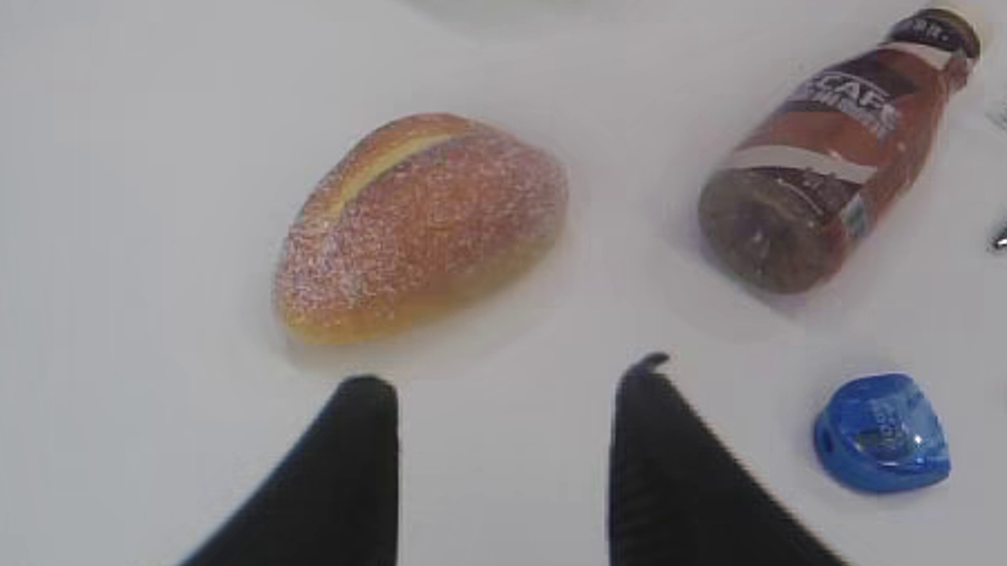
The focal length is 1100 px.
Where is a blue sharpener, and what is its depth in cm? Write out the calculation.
Location: (878, 437)
Edge pixels: (816, 451), (938, 420)
Span in the image = sqrt((938 - 816)^2 + (451 - 420)^2) = 126 px
True span: about 4.2 cm
Distance from the camera = focal length * true span / span in the image = 1100 * 4.2 / 126 = 36.7 cm
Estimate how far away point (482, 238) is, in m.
0.363
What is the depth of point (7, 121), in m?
0.444
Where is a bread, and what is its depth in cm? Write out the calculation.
Location: (441, 206)
Edge pixels: (275, 288), (544, 154)
Span in the image = sqrt((544 - 275)^2 + (288 - 154)^2) = 301 px
True span: about 10.3 cm
Distance from the camera = focal length * true span / span in the image = 1100 * 10.3 / 301 = 37.6 cm
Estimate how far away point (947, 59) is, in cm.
44.6
